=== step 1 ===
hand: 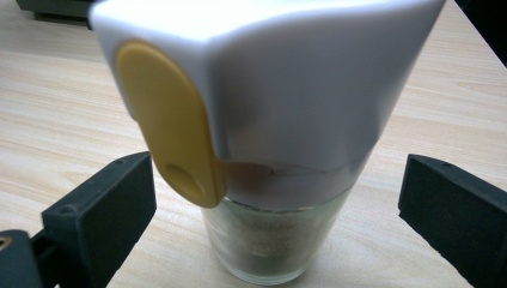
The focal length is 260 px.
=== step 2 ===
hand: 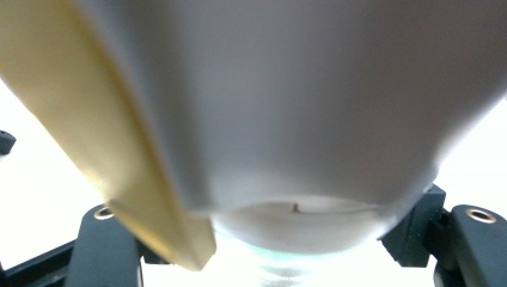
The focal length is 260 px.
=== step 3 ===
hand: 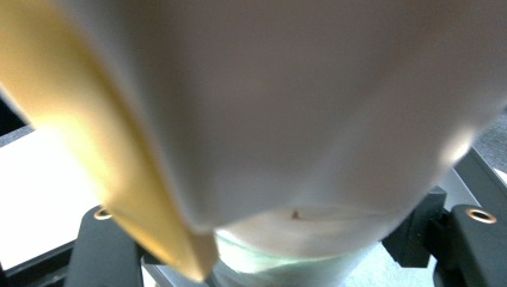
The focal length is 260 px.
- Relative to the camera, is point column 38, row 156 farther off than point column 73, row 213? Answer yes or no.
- Yes
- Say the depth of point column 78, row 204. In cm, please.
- 26 centimetres
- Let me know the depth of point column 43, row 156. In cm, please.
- 30 centimetres
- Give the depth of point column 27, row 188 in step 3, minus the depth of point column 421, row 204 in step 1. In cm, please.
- 19 centimetres
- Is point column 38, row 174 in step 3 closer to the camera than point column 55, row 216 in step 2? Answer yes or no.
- No
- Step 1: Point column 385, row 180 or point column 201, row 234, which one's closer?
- Point column 201, row 234
